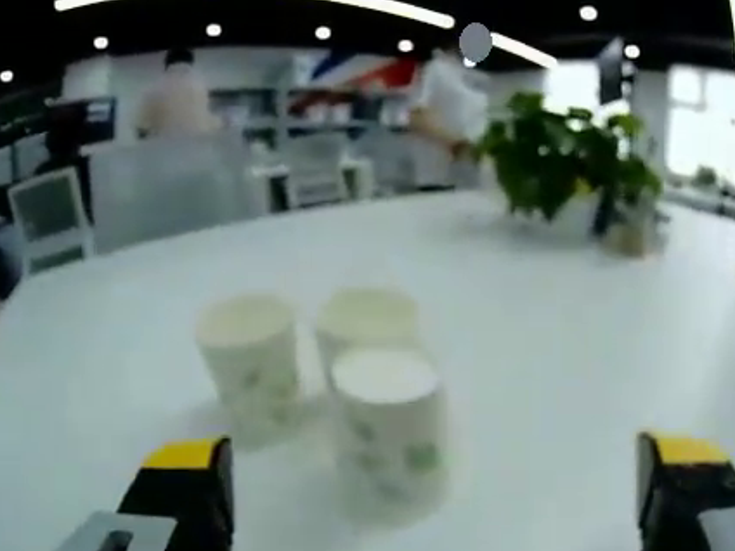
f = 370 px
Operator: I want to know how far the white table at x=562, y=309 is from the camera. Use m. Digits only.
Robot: 0.393
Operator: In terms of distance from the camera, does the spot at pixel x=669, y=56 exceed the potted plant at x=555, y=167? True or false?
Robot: true
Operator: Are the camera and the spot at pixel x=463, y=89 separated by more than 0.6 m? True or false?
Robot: true
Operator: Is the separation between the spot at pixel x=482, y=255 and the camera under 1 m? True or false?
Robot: true
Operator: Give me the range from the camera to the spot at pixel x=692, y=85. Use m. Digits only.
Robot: 3.003
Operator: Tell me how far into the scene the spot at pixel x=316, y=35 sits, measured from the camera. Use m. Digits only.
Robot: 4.675
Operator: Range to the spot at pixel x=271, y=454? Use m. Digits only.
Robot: 0.217
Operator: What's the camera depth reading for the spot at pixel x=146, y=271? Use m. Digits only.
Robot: 0.594
